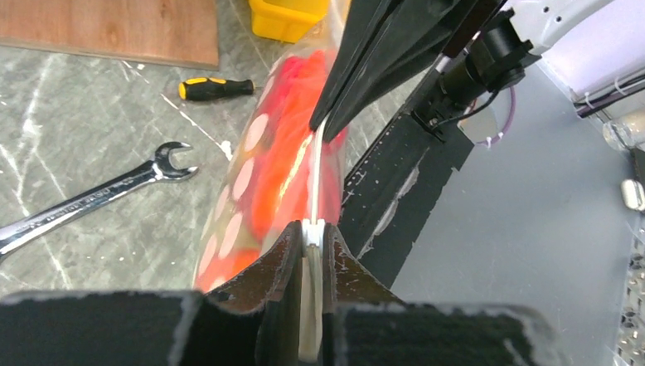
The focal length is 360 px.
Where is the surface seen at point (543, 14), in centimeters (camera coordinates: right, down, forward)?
(26.1, -19.9, 41.5)

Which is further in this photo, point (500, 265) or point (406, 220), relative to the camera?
point (500, 265)

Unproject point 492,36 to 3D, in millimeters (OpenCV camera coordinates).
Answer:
(219, -187, 453)

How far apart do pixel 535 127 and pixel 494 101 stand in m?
0.100

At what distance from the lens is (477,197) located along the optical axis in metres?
0.529

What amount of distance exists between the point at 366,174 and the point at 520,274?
281mm

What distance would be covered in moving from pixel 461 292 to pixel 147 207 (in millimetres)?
391

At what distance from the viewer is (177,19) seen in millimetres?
421

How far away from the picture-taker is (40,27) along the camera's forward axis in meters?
0.358

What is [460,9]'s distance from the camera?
15.3cm

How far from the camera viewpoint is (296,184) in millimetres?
180

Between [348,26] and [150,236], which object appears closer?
[348,26]

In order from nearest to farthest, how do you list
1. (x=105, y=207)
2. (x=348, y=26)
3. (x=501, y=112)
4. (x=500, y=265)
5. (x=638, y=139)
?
(x=348, y=26)
(x=105, y=207)
(x=500, y=265)
(x=501, y=112)
(x=638, y=139)

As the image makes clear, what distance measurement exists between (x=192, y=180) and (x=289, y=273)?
31.7 centimetres

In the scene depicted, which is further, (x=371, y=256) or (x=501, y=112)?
(x=501, y=112)

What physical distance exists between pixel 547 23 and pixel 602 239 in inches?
16.84

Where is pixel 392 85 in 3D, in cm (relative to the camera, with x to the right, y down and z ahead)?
(3.7, -5.1, 18.6)

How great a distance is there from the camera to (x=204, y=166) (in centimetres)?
38.9

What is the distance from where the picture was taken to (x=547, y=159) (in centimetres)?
62.9

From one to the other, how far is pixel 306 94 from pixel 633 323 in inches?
27.57

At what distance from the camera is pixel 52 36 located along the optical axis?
1.179ft

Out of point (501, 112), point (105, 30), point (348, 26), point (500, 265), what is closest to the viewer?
point (348, 26)

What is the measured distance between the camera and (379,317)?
0.106 feet
